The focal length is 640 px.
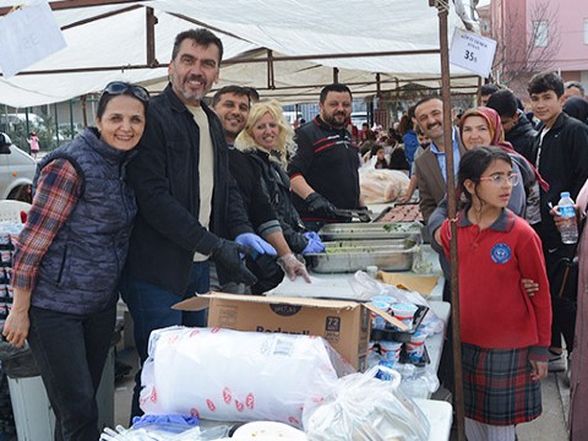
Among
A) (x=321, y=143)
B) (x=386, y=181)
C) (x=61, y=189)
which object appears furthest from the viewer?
(x=386, y=181)

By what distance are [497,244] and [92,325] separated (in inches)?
63.0

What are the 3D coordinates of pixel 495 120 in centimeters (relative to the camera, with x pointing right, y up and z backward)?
(103, 51, -322)

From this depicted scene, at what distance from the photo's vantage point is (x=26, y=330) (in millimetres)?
2326

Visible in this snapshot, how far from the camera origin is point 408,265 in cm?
338

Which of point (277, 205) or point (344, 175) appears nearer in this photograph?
point (277, 205)

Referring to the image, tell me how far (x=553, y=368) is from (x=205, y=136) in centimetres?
290

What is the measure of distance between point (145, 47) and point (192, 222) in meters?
4.27

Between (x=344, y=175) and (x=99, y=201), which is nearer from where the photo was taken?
(x=99, y=201)

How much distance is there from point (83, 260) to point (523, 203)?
1993 mm

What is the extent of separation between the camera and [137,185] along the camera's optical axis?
2383mm

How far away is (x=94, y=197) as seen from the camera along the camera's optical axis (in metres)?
2.31

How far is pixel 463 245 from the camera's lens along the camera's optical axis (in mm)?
2608

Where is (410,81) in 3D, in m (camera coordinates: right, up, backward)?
(2.17, 2.58, -11.72)

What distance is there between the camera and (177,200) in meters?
2.44

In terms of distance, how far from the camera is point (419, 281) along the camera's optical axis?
3149mm

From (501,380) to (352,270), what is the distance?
3.41ft

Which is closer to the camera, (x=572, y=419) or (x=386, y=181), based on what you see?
(x=572, y=419)

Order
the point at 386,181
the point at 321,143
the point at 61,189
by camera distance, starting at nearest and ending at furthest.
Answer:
the point at 61,189 → the point at 321,143 → the point at 386,181

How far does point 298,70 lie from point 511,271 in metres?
8.07

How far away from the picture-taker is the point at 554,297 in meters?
3.60

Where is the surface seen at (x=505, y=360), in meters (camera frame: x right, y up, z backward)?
(0.86, -0.57, -2.54)

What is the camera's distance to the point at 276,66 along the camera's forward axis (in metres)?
9.66
